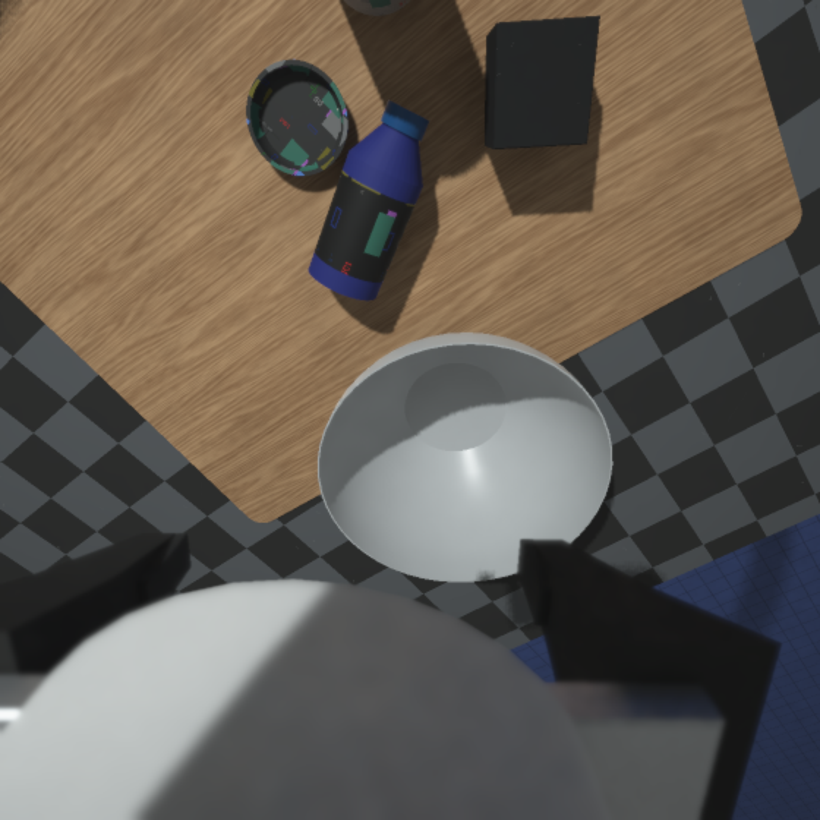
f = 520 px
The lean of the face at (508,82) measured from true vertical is 90°.
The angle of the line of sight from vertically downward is 29°.
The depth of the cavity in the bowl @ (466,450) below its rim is 0.106 m.
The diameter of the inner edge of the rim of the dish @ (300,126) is 0.064 m.
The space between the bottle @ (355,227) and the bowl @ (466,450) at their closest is 0.044 m.
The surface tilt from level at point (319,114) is 0°.
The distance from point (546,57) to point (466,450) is 0.315 m.
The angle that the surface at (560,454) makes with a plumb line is 31°.
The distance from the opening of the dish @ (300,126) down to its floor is 0.012 m.
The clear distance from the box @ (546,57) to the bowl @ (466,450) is 0.116 m.
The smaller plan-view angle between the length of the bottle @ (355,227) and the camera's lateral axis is 66°.
